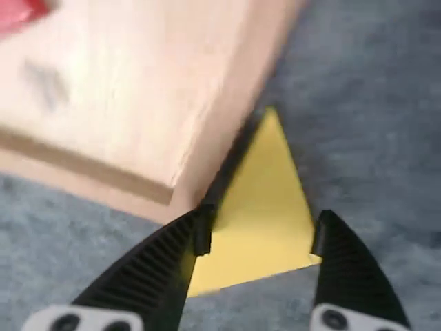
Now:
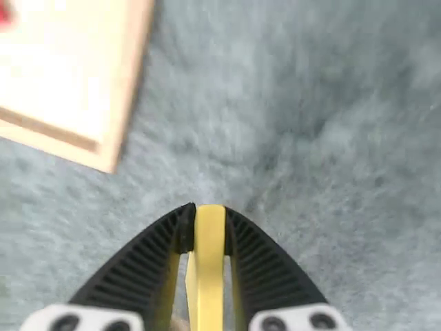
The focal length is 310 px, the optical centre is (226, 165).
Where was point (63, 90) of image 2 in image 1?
[95, 88]
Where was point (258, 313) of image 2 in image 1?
on the gripper
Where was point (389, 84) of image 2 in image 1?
out of view
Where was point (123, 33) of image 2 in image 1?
[236, 26]
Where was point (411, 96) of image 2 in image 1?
out of view
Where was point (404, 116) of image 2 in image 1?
out of view
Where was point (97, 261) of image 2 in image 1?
hidden
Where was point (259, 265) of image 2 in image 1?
on the gripper
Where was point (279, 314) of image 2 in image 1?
on the gripper
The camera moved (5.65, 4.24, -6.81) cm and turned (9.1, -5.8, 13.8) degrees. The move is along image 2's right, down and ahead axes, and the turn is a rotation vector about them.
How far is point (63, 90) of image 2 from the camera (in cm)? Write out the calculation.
Same point in image 1: (95, 88)
Lens distortion: small
Without the rotation = (95, 88) rotated by (-9.1, 5.8, -13.8) degrees = (124, 168)
Disparity in y = 168 - 90 = 78 px
Pixels from centre = 168 - 165 = 3 px
Depth = (focal length · move down - pixels from centre · move ahead) / disparity = (310 · 4.24 - 3 · (-6.81)) / 78 = (1314.4 - (-20.43)) / 78 = 1334.83 / 78 = 17.1 cm
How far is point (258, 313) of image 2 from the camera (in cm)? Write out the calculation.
Same point in image 1: it moves with the camera, so can't triangulate
Depth by eye ≈ 7.8 cm
